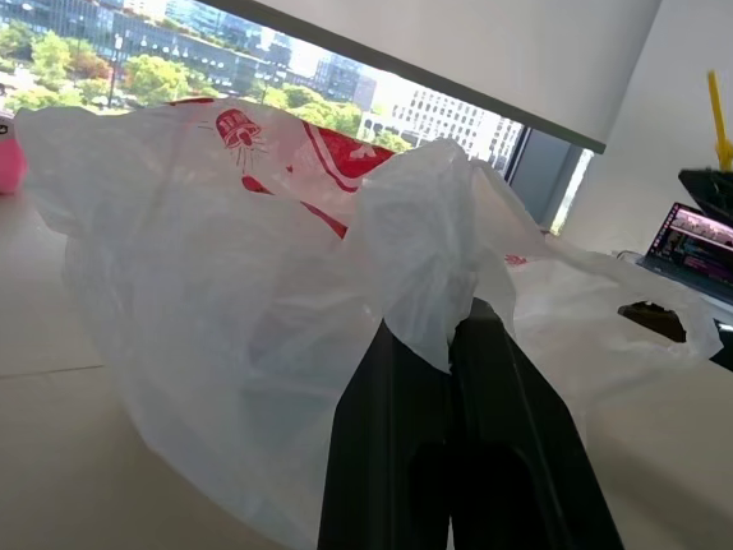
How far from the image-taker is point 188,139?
0.622 ft

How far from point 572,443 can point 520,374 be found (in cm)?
1.1

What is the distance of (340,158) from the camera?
0.232 m

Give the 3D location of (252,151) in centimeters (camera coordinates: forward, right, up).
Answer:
(20.4, -4.6, 5.0)

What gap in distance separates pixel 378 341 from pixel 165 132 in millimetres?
152

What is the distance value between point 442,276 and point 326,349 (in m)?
0.041

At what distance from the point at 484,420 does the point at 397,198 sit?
0.042m

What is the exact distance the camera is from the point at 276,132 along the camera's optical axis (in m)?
0.218

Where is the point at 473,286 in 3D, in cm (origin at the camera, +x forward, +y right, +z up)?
(7.8, 1.7, -0.2)

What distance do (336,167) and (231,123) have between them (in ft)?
0.160

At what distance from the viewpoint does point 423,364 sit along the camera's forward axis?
0.228 ft

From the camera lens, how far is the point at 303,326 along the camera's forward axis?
0.362 feet

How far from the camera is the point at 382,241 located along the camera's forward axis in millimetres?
83

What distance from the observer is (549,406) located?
0.215 ft

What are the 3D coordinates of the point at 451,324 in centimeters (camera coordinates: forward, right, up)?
(7.3, 1.2, -0.7)

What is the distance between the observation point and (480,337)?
0.071 metres

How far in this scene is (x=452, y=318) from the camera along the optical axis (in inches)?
2.88
